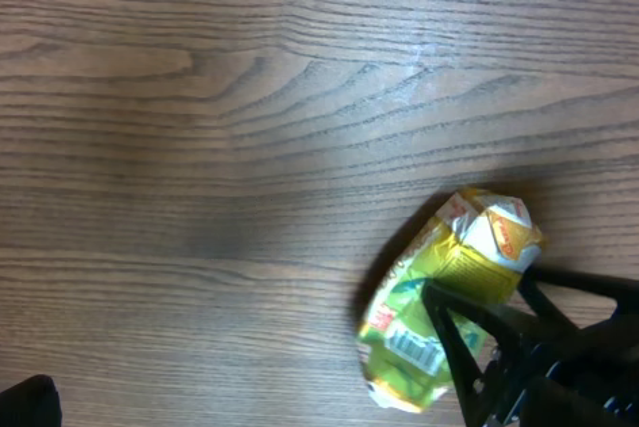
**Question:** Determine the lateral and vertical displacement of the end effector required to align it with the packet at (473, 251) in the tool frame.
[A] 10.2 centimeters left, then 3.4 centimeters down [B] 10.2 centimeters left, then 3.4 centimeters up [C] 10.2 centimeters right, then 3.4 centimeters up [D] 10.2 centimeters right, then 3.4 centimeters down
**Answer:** D

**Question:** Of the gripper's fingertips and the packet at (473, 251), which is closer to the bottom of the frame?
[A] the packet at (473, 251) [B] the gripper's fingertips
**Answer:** B

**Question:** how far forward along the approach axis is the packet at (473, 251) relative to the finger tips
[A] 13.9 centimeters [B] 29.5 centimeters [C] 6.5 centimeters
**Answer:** A

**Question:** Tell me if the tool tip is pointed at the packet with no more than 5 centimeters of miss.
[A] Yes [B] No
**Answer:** B

